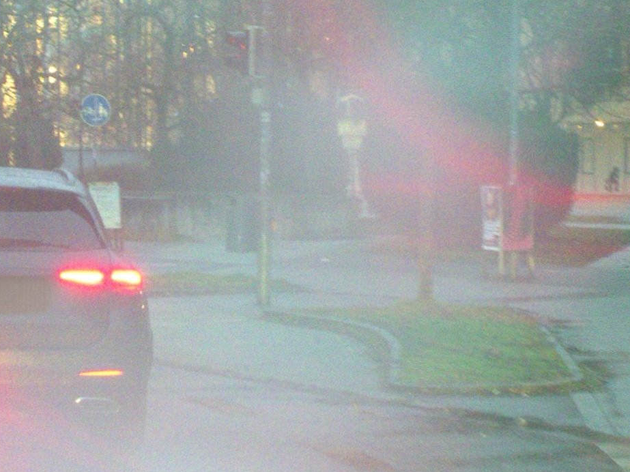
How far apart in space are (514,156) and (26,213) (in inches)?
1046

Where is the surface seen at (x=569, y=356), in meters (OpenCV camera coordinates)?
(2.11, 0.99, 19.47)

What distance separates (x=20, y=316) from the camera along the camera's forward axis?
1150 centimetres

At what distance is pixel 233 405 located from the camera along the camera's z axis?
38.1 ft

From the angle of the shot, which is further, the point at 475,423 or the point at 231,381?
the point at 475,423

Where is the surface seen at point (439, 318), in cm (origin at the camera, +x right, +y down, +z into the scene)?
(124, 81, 2325)

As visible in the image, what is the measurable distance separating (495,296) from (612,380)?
7859mm

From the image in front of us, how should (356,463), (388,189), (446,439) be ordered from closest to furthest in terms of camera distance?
(356,463) → (446,439) → (388,189)

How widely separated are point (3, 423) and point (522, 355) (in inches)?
337

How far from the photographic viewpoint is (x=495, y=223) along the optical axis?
124 ft

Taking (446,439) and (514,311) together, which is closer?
(446,439)

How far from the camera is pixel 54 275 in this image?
11.5 m

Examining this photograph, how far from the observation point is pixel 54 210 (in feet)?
37.9

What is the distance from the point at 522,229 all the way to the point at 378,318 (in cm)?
810

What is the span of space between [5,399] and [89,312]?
0.60m

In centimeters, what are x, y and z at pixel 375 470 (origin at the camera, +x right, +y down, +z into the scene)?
(32, 122, 1227)

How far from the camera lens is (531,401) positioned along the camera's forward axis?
17155 mm

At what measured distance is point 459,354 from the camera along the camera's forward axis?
1929 cm

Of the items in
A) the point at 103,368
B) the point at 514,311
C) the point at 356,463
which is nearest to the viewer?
the point at 103,368

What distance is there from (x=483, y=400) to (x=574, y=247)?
20.7m

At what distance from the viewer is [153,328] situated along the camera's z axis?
38.2ft

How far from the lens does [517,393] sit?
17307mm

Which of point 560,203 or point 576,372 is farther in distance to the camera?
point 560,203
